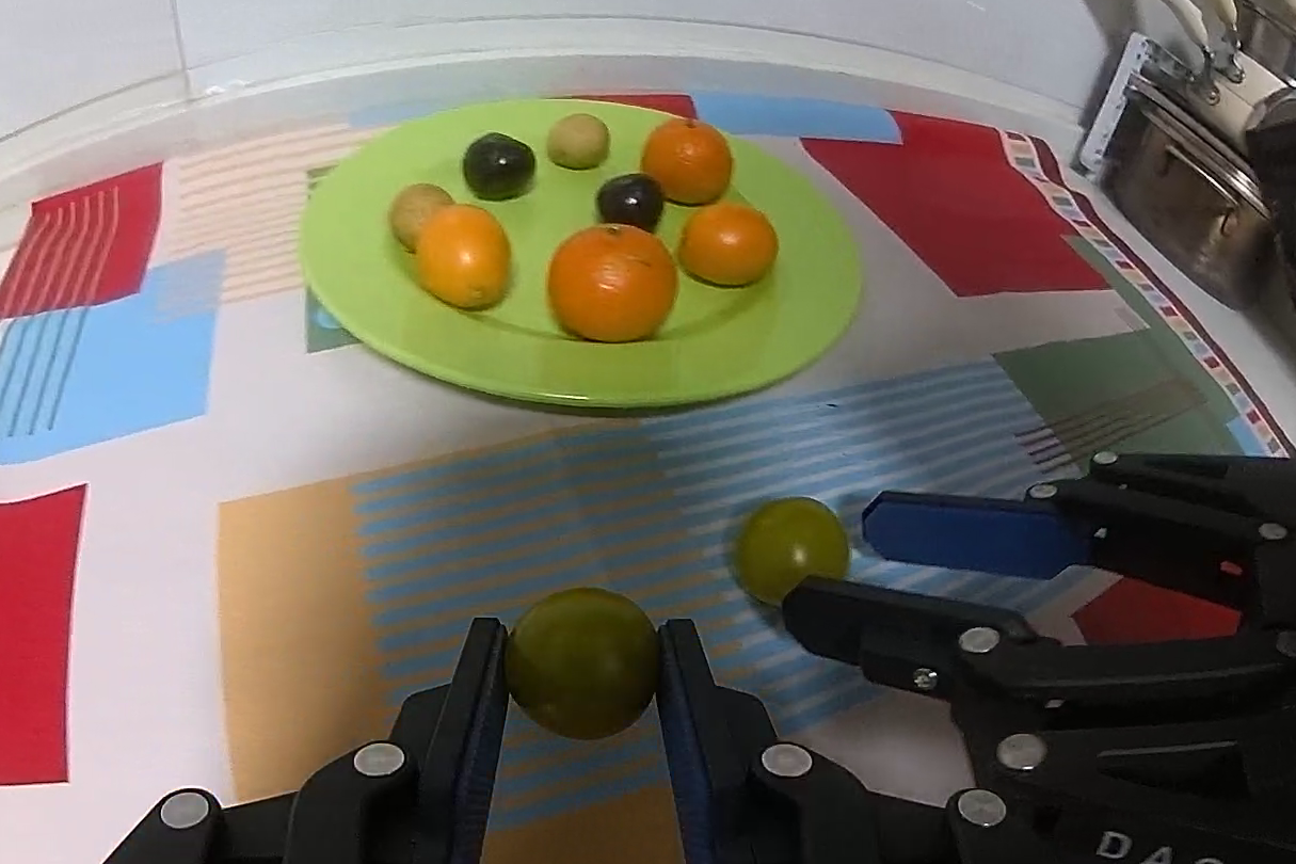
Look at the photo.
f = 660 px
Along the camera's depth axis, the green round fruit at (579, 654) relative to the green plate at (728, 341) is closer.
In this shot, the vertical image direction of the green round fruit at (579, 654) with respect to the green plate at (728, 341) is down.
